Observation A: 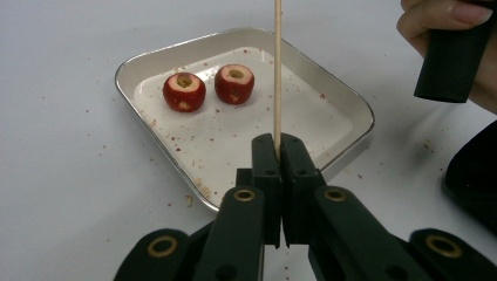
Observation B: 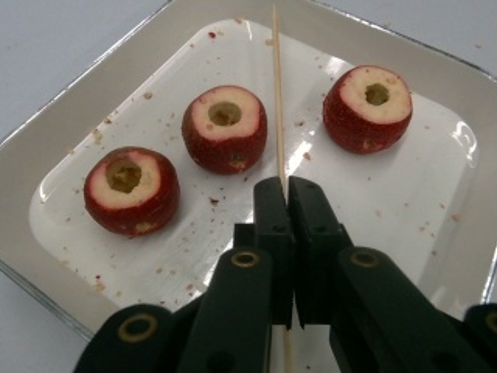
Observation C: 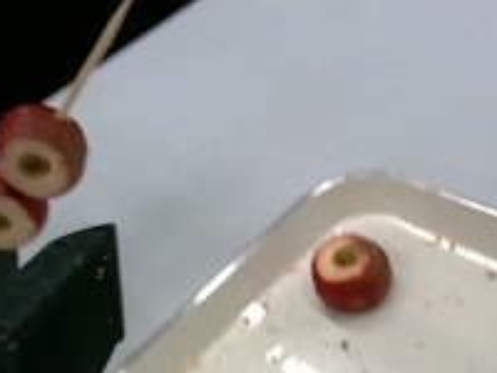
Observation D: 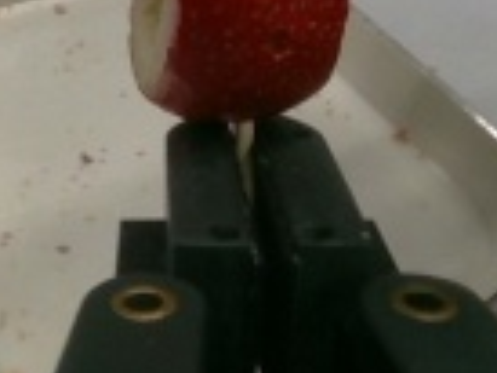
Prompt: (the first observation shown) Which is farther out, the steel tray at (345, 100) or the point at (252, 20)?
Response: the point at (252, 20)

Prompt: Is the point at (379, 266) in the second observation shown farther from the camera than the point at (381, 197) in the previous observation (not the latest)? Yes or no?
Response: no

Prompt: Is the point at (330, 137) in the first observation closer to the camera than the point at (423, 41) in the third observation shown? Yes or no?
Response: yes

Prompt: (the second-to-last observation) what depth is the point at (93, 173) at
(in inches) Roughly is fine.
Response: 14 inches

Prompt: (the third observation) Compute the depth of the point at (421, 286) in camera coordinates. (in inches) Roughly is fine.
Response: 8 inches

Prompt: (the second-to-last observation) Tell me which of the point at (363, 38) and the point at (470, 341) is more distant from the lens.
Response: the point at (363, 38)

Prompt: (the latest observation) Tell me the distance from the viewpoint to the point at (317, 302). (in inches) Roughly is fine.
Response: 3 inches

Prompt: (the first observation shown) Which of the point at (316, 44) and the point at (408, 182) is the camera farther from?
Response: the point at (316, 44)

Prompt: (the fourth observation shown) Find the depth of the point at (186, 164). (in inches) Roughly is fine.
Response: 3 inches

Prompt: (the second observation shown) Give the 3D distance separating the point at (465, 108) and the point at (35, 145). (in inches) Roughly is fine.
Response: 6 inches

